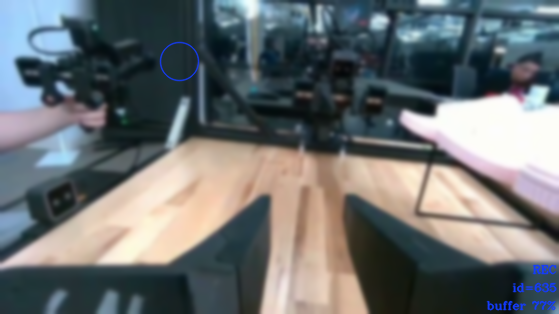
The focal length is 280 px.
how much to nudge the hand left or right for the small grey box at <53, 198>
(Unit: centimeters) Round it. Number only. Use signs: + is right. -31
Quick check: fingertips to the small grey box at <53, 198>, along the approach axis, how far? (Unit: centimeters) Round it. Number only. 22
